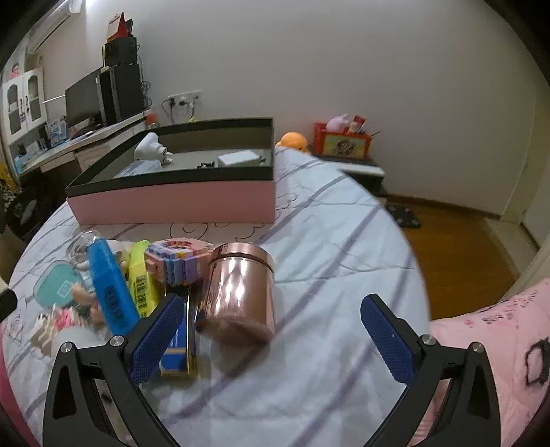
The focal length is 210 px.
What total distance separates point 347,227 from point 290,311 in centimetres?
10.6

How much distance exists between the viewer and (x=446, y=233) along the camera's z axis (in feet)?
4.20

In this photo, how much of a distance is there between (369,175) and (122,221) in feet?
3.74

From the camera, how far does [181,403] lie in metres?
0.09

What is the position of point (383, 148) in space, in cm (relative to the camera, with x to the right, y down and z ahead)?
(80.9, -62.3, 127.3)

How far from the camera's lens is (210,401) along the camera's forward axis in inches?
3.52

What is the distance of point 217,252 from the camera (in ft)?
0.43

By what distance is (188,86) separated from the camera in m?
1.03

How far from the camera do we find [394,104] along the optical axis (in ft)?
3.42

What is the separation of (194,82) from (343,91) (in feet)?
3.09

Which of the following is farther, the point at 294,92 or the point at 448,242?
the point at 448,242

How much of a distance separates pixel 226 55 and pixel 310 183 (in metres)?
1.24

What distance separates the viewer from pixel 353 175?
3.432 feet

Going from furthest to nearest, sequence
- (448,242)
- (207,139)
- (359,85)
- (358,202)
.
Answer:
(448,242)
(359,85)
(207,139)
(358,202)

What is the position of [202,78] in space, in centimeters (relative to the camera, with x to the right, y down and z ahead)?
(-42.1, -97.5, 100.4)

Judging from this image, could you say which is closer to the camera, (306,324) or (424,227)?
(306,324)

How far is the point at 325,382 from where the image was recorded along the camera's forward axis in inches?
3.86

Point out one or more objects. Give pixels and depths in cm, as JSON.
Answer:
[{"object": "copper tin", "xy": [241, 292], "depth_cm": 10.9}, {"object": "white charger", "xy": [239, 159], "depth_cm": 26.4}]
